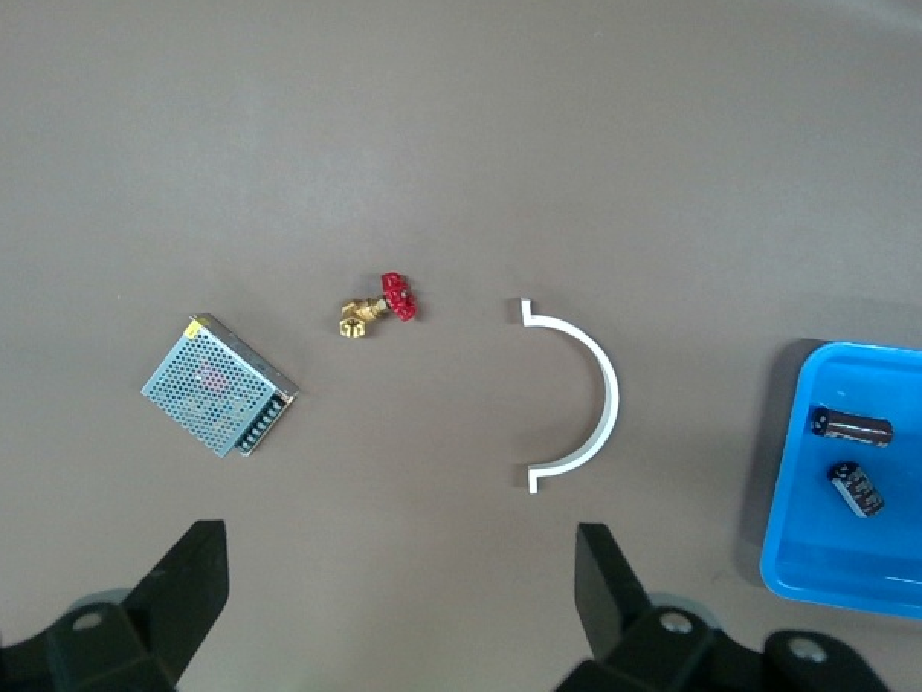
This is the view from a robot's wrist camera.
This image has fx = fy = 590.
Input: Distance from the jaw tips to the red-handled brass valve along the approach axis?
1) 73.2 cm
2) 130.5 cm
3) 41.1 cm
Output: 3) 41.1 cm
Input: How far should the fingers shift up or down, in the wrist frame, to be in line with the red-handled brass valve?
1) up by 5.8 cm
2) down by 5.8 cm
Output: 1) up by 5.8 cm
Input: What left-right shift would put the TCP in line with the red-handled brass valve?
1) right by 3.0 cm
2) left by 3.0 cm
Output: 2) left by 3.0 cm
